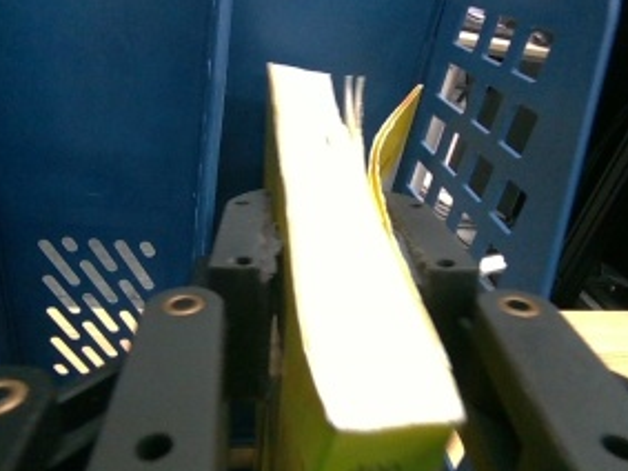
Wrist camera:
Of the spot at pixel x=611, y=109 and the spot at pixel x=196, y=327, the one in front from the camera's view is the spot at pixel x=196, y=327.
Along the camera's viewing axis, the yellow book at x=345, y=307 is 2.9 inches out.
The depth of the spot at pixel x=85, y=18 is 6.2 inches.
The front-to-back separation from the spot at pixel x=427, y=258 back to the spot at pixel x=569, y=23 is 1.2 inches.
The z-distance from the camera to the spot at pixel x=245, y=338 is 3.3 inches.
